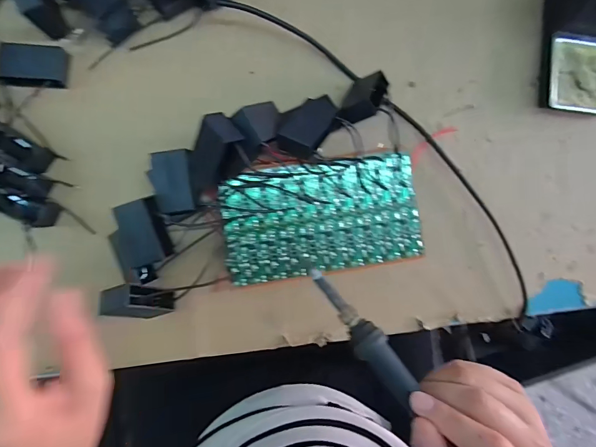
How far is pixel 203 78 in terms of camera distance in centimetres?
32.8

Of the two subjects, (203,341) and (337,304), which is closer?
(337,304)

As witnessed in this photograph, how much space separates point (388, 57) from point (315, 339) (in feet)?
0.86

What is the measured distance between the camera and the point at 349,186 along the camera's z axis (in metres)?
0.31

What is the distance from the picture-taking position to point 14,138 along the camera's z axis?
28.3 centimetres

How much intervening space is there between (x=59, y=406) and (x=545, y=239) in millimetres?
410

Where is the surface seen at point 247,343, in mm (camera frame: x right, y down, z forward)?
(-43, 102, 337)

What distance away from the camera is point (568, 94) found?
1.124ft

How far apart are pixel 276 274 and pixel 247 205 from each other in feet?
0.20

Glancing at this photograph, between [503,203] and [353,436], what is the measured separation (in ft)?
0.85

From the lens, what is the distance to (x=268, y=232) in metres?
0.31

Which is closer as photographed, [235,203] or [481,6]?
[235,203]

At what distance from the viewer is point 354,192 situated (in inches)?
12.40

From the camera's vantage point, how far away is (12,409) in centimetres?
19.0

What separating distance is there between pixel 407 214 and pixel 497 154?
119 millimetres

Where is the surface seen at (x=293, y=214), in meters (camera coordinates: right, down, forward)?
(-0.004, -0.008, 0.310)

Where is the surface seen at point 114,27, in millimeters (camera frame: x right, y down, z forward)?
(-150, -161, 299)

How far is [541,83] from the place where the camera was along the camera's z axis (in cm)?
34.9

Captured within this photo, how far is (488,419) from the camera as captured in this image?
0.735 feet

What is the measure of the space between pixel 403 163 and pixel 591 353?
3.959 ft

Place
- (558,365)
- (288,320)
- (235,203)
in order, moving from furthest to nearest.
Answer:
(558,365) > (288,320) > (235,203)

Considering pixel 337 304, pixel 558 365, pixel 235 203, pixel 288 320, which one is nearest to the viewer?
pixel 337 304

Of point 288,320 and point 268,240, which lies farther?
point 288,320
